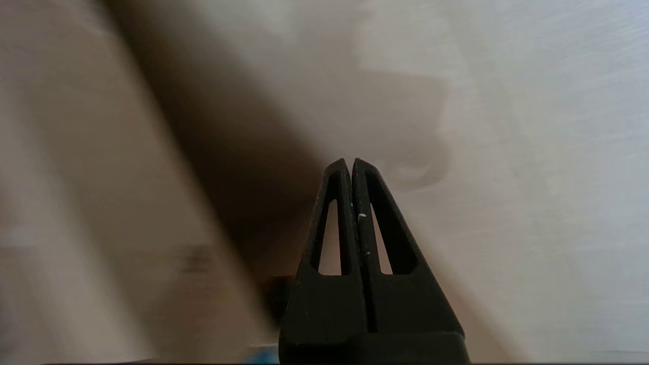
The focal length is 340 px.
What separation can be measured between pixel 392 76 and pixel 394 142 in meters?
0.041

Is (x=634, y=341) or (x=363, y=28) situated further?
(x=634, y=341)

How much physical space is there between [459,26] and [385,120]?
0.203ft

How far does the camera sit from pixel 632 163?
162mm

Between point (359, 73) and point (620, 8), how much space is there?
0.110m

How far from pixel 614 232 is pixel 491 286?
8.9 centimetres

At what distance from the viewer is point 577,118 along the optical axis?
0.159m

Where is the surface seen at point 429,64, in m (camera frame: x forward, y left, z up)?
(0.170, -0.052, 0.058)

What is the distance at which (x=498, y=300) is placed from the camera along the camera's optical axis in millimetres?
256

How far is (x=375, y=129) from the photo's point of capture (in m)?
0.205

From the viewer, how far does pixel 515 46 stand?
151mm

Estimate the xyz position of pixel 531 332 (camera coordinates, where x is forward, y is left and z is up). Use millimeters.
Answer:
(264, -161, -117)

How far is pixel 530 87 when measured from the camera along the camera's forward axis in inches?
6.25

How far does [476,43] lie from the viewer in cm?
15.6

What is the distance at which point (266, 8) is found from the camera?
0.615 ft

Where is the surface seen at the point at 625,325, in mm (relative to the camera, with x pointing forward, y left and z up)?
(224, -198, -94)

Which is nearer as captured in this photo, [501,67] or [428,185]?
[501,67]

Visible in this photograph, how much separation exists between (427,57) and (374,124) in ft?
0.161

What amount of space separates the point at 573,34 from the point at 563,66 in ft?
0.043

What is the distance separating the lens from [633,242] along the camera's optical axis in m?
0.186

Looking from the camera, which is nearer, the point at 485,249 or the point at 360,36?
the point at 360,36
